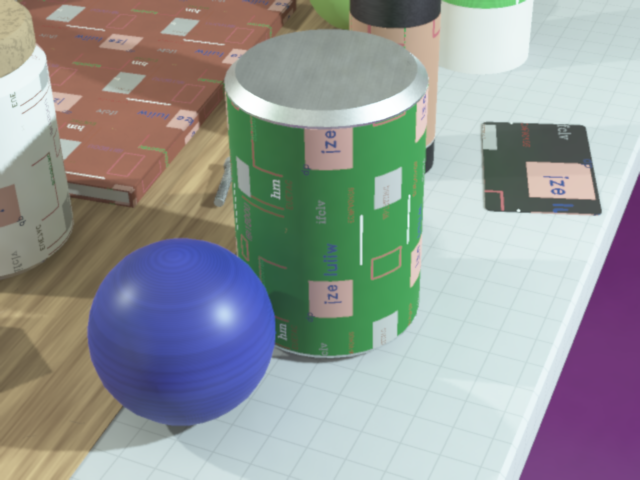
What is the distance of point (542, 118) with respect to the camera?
597 mm

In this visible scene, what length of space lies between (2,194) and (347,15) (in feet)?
0.901

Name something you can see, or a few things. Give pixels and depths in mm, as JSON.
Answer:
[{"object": "ball", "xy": [181, 331], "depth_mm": 369}, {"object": "can", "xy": [330, 185], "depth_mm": 389}]

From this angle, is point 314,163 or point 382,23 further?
point 382,23

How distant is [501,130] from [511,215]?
0.079 meters

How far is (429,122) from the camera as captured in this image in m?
0.538

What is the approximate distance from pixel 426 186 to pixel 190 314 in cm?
20.4

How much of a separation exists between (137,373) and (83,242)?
14.9 centimetres

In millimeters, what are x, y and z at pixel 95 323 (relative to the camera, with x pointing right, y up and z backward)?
(-77, -29, -384)

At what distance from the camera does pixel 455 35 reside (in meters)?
0.633

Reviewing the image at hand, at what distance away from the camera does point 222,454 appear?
398mm

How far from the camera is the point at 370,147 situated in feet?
1.261

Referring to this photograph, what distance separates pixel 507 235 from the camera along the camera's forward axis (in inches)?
19.99

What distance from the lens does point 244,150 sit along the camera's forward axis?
398 millimetres

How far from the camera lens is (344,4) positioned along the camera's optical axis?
0.656m

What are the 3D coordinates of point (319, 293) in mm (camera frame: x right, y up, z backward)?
(0, -20, -417)

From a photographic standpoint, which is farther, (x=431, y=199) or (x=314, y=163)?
(x=431, y=199)

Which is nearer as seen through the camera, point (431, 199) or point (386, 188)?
point (386, 188)
